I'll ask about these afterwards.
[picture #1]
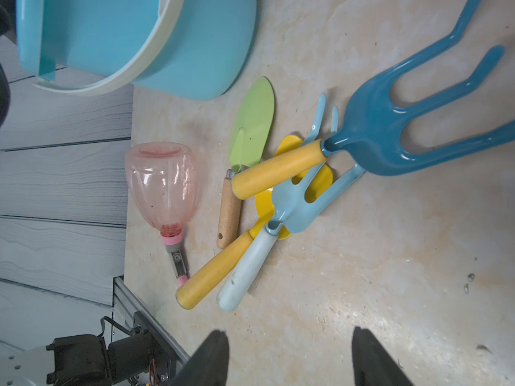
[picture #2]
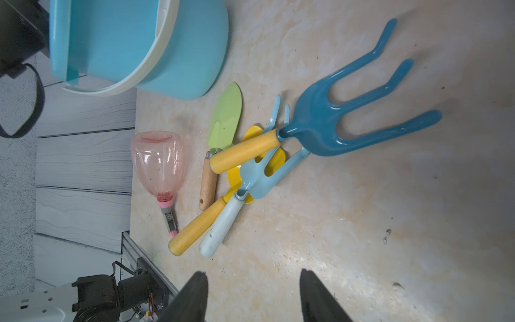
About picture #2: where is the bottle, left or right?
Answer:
left
